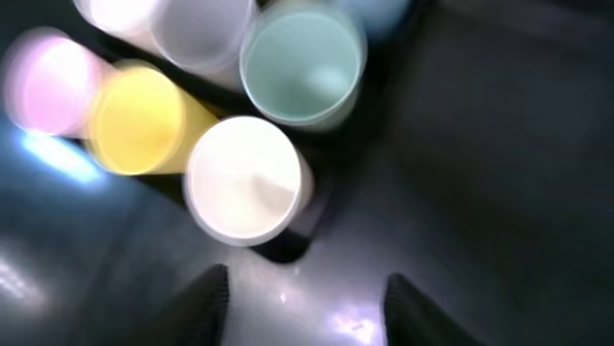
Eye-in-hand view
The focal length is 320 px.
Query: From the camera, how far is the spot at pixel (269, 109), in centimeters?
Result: Around 20.2 cm.
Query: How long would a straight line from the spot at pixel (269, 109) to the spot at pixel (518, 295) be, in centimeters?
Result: I'd say 22.5 cm.
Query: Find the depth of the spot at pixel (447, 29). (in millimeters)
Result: The camera is 253 mm from the spot at pixel (447, 29).
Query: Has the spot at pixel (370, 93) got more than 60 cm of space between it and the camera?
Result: Nope
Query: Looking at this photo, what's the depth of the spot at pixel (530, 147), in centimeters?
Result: About 23.5 cm.
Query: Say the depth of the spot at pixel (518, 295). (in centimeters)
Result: Its depth is about 23.0 cm.
